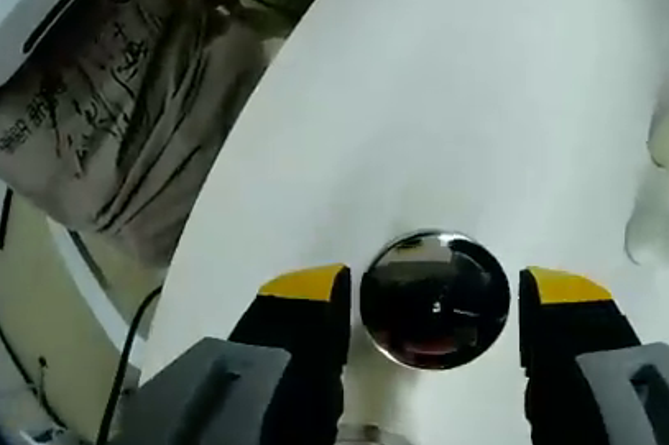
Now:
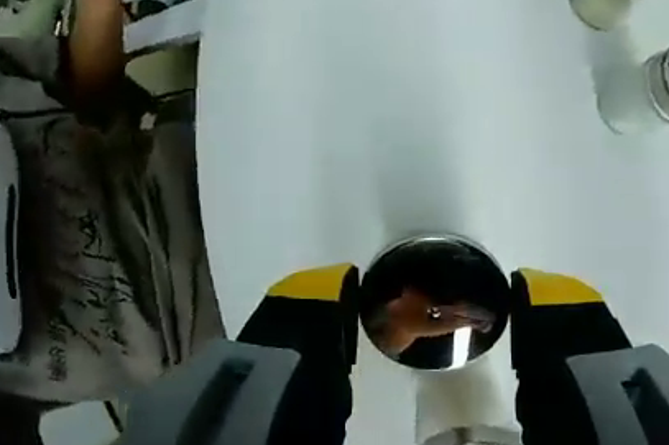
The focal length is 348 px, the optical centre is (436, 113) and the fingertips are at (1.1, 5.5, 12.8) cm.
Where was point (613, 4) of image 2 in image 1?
out of view
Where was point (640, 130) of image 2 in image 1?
[656, 262]
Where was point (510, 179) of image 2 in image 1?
[526, 249]
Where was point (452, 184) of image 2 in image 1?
[469, 228]
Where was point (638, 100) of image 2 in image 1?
[666, 236]
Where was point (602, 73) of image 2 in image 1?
[641, 204]
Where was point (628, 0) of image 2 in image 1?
out of view
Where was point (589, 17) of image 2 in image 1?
[656, 152]
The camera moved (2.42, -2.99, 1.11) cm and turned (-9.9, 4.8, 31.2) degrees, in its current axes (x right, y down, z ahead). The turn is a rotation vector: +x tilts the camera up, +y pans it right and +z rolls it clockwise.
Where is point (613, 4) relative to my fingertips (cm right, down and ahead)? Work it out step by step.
Same point in image 1: out of view, so can't triangulate
Estimated depth ≈ 22.5 cm
Right of the camera ≈ 13.2 cm
Down from the camera ≈ -8.1 cm
From the fingertips = (right, down, depth) − fingertips = (13.2, -8.1, 22.5) − (1.1, 5.5, 12.8) = (12.1, -13.6, 9.7) cm
Between the fingers? no
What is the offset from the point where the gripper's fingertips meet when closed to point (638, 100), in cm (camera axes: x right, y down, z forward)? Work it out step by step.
Same point in image 1: (666, 236)
Lens distortion: noticeable, but triangulation still works here
Corrected for the turn = (666, 236) rotated by (9.9, -4.8, -31.2) degrees = (637, 52)
Parallax in y = 52 − 100 = -48 px
Pixels from centre = 52 − 113 = -61 px
Depth = (focal length × move down − pixels from centre × move ahead) / parallax = (348 × (-2.99) − (-61) × 1.11) / (-48) = (-1040.52 − (-67.71)) / (-48) = -972.81 / (-48) = 20.3 cm
Right of the camera ≈ 13.5 cm
Down from the camera ≈ -0.8 cm
From the fingertips = (right, down, depth) − fingertips = (13.5, -0.8, 20.3) − (1.1, 5.5, 12.8) = (12.4, -6.3, 7.5) cm
Between the fingers? no
